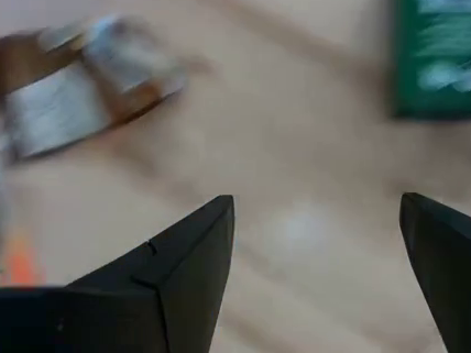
| the brown wrapper at [85, 83] left or right of hand | Left. |
| up/down move to align with the brown wrapper at [85, 83] (tool frame) | Up 2.3 centimeters. |
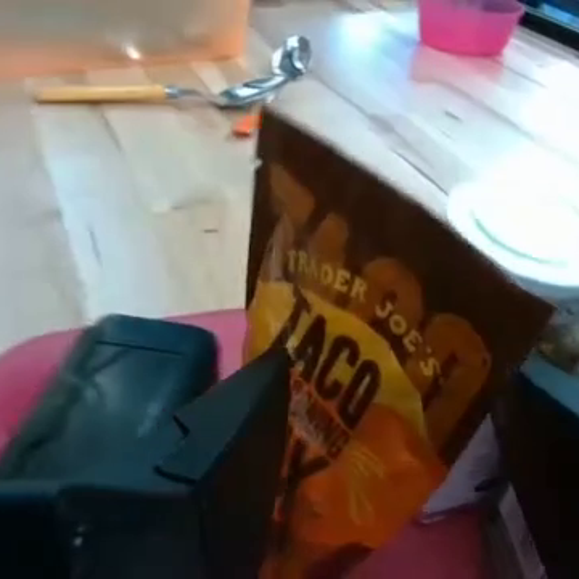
| the taco seasoning packet at [353, 386] left or right of hand | Left. |
